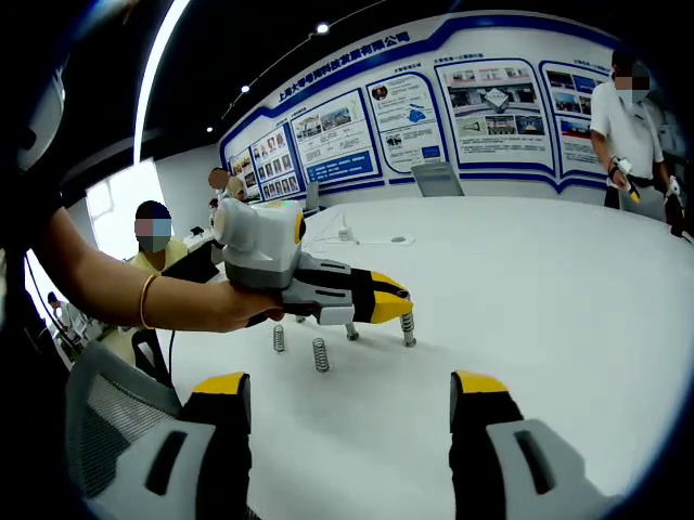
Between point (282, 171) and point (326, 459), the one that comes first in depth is point (326, 459).
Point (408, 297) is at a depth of 0.24 metres.
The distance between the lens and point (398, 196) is 2.33 metres.
